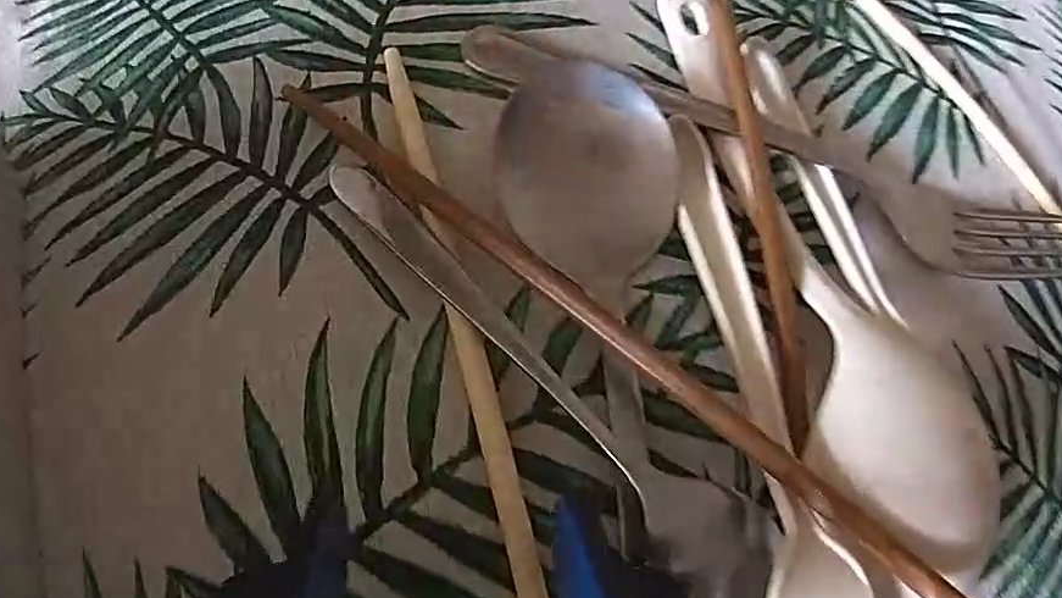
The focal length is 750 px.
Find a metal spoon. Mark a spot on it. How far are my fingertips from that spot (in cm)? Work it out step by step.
Where the fingertips would meet: at (451, 518), depth ≈ 13.1 cm
Metal spoon: at (583, 158), depth ≈ 16.6 cm
Forward = object depth − fingertip depth = 16.6 − 13.1 = 3.5 cm
Right of the fingertips ≈ 3.0 cm
Down from the fingertips ≈ -7.2 cm
Distance = √(forward² + right² + down²) = √(3.5² + 3.0² + (-7.2)²) = 8.5 cm
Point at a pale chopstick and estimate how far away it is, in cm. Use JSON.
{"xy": [504, 469], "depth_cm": 14.3}
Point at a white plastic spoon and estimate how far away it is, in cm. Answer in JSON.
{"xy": [894, 420], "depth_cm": 12.6}
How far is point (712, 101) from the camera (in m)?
0.18
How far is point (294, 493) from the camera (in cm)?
14.0
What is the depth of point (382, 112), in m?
0.18
